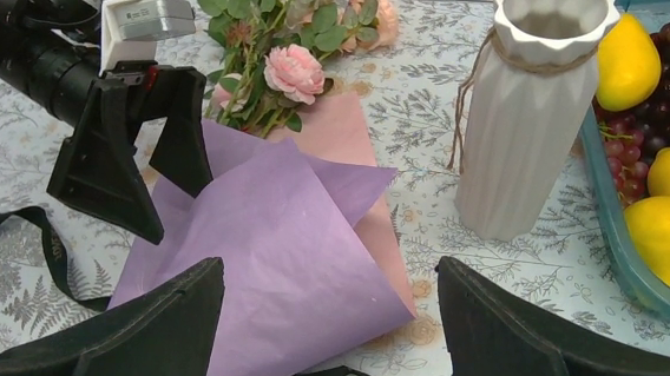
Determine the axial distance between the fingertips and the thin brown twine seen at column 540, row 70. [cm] 16.0 centimeters
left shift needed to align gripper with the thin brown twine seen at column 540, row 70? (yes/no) no
